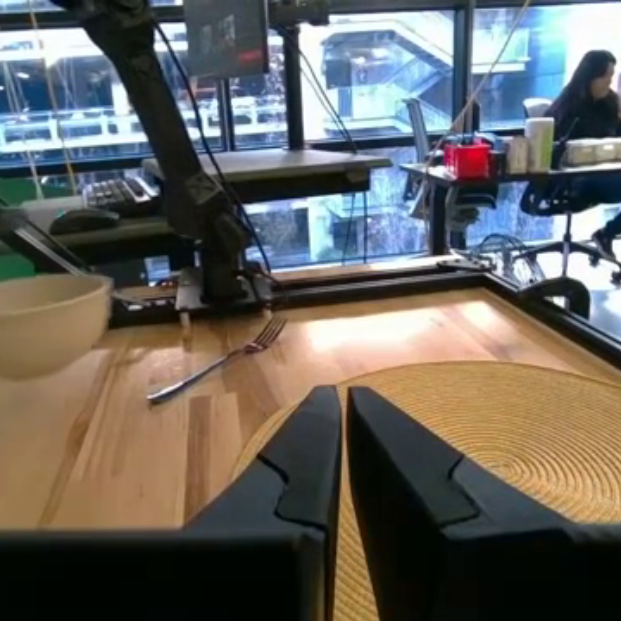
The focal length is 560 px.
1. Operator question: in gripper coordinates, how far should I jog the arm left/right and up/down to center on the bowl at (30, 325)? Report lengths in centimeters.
left: 23.4 cm, then down: 12.0 cm
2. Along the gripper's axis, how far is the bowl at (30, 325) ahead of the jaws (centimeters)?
about 34.1 cm
